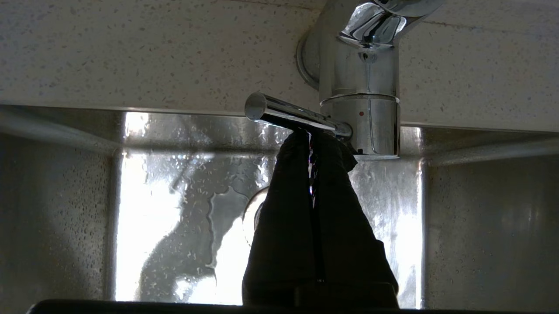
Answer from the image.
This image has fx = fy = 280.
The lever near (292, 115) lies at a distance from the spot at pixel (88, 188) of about 34.0 cm.
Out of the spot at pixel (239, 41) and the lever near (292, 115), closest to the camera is the lever near (292, 115).
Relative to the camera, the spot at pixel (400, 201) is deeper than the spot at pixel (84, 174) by 12.2 cm.
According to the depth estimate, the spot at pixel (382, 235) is 46.3 cm from the camera.
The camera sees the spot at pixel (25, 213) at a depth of 25.4 cm.
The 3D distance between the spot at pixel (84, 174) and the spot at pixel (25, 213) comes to 9.6 cm.
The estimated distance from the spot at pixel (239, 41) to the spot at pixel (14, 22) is 15.7 cm.
